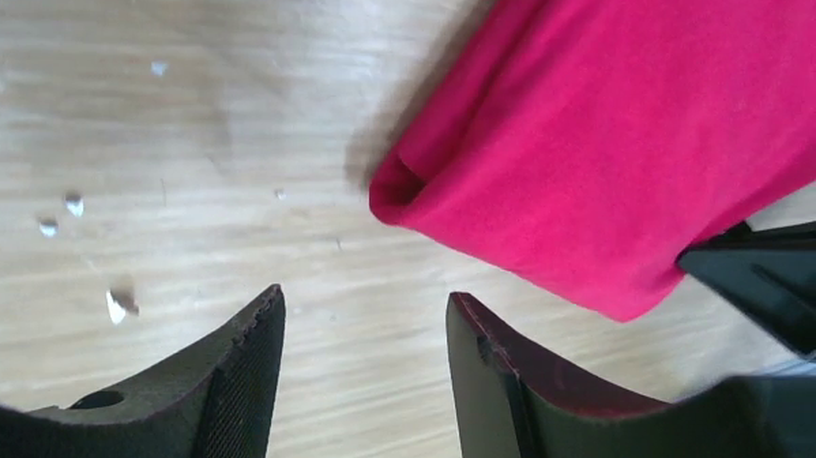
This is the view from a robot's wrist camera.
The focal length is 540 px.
Euclidean distance, fingertips → the cloth near (x=627, y=108) in millimeters? Roughly is fine. Don't use digits.
=> One hundred thirty-five millimetres
